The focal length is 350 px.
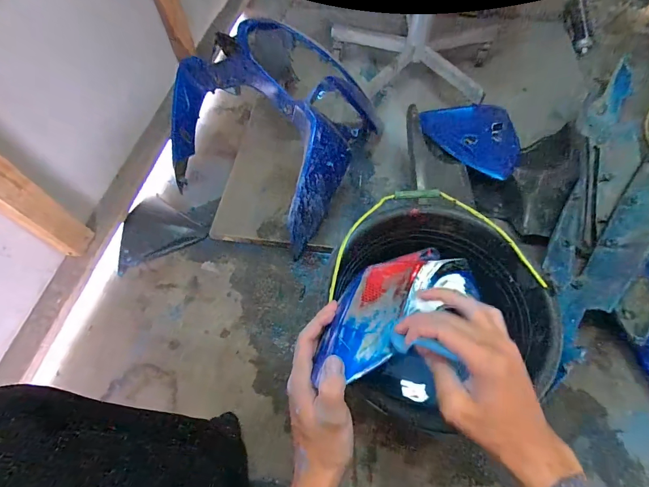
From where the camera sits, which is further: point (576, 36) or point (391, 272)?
point (576, 36)

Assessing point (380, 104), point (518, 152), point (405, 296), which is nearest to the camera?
point (405, 296)

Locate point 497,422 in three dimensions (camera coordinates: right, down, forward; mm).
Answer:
(135, 140, 271)

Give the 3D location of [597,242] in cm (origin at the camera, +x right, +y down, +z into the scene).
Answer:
(59.8, -0.2, 75.8)

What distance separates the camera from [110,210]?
780 mm

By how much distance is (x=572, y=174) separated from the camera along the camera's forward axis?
770mm

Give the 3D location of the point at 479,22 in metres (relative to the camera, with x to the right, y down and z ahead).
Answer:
(0.475, -0.676, 1.057)

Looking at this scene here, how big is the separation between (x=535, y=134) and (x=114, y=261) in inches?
49.82

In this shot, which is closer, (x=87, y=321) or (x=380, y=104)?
(x=87, y=321)

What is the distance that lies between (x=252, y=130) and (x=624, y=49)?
130.5 centimetres

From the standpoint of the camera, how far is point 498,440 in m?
0.269

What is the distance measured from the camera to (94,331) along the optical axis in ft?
2.431

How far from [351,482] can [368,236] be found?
43.3 cm

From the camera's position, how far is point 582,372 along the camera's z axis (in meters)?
0.675

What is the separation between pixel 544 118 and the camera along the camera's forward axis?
1090mm

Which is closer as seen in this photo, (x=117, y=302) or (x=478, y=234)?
(x=478, y=234)

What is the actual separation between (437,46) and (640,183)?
64.4 cm

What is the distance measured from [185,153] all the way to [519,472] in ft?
2.843

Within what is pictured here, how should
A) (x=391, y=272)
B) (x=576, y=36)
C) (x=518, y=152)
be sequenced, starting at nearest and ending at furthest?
(x=391, y=272) → (x=518, y=152) → (x=576, y=36)

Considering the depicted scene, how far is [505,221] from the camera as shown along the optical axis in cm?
79.8

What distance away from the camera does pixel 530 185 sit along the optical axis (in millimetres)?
791

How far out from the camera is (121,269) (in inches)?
31.78

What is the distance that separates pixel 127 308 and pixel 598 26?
1734 mm
